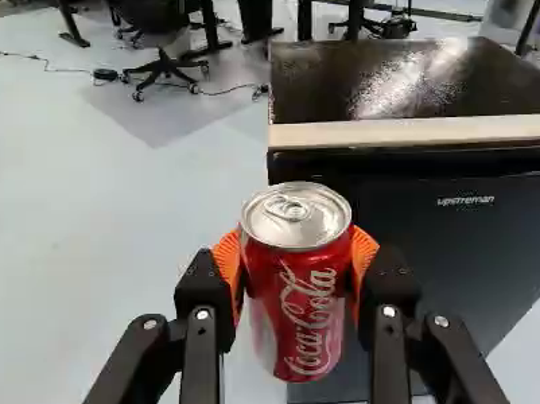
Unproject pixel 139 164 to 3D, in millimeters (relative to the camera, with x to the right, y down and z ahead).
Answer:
(-676, -197, 1731)

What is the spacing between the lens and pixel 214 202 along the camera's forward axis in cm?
147.7

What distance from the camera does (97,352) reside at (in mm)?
1027

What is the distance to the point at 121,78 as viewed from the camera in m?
2.54

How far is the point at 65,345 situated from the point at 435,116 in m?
1.19

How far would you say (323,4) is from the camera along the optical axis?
4297mm

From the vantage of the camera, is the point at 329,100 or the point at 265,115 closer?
the point at 329,100

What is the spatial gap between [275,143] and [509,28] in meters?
3.70

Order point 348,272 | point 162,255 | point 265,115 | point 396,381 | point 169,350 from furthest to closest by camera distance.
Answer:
point 265,115 > point 162,255 > point 348,272 > point 169,350 > point 396,381

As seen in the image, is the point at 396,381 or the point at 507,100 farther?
the point at 507,100

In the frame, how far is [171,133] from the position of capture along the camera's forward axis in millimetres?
1940

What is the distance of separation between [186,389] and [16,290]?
1.42 m

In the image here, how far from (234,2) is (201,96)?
10.293ft

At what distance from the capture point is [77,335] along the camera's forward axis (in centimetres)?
107.0

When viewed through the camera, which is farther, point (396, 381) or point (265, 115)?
point (265, 115)

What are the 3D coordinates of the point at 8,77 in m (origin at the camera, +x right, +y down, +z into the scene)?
(-2.183, -1.050, 2.783)

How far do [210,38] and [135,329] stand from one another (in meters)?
3.27

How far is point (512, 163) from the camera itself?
0.36 metres

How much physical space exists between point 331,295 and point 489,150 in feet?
1.01

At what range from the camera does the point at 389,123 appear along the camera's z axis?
15.38 inches

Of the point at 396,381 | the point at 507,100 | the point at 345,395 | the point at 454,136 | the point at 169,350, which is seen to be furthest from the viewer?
the point at 345,395

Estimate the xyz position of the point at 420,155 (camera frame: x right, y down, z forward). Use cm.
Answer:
(17.1, -5.3, 35.0)

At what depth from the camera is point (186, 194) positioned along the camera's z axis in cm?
153.0
